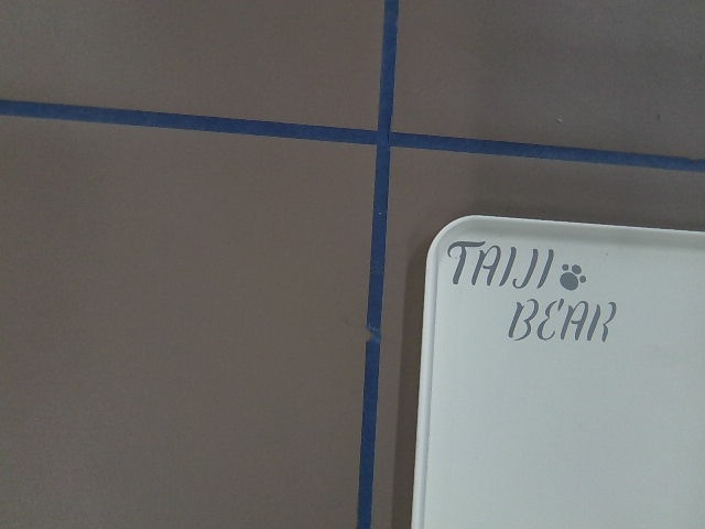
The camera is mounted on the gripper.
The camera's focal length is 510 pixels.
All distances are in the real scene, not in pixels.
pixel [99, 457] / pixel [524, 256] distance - 12.6 inches
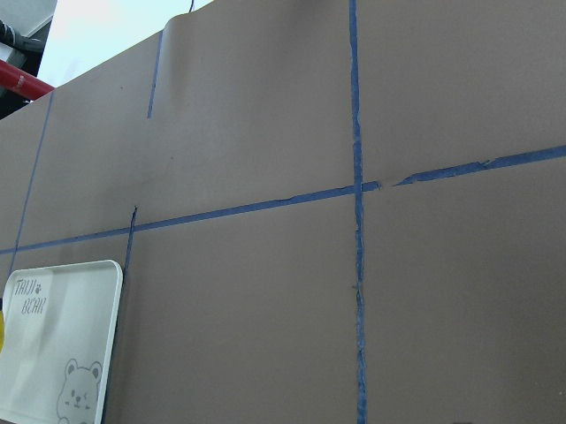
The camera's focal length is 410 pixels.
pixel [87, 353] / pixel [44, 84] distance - 34.6 inches
